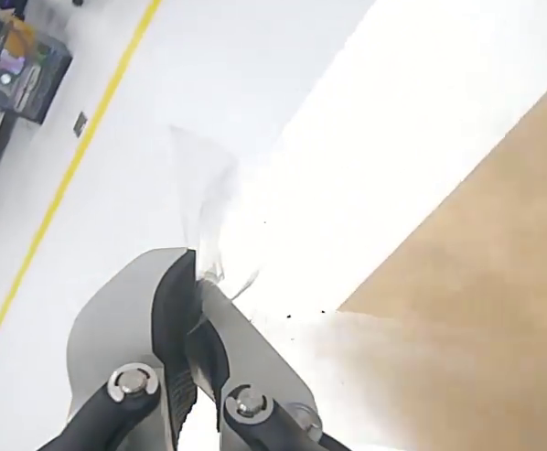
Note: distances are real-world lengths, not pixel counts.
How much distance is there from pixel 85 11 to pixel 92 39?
0.27 m

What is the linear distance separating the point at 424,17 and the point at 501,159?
28.2 centimetres

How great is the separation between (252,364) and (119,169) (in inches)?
75.85

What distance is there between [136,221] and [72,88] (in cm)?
115.7

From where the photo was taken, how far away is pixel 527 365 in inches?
7.12

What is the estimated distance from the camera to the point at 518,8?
39.0 centimetres

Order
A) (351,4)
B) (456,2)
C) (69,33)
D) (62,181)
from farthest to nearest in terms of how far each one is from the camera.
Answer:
(69,33), (62,181), (351,4), (456,2)

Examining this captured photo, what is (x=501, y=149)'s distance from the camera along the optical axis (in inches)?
8.24

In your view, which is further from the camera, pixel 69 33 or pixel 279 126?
pixel 69 33

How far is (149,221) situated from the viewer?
166.8cm

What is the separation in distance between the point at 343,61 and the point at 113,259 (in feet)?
4.92

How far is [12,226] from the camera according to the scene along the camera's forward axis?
253.2cm

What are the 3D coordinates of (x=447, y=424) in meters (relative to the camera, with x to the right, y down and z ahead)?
(0.076, 0.087, 0.193)

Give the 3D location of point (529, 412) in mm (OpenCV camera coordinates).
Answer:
(99, 72, 176)

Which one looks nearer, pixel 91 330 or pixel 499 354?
pixel 91 330

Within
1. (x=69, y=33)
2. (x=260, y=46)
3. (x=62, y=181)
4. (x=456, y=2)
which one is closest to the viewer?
(x=456, y=2)

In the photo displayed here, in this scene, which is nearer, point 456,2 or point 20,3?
point 456,2

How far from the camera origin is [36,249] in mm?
2255

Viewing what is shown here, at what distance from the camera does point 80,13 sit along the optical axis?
252.3 cm

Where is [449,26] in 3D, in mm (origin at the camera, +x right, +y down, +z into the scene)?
(149, -169, 423)

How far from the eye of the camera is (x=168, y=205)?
161.2 centimetres

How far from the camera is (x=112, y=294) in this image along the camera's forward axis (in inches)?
4.48

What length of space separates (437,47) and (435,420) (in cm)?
33.8
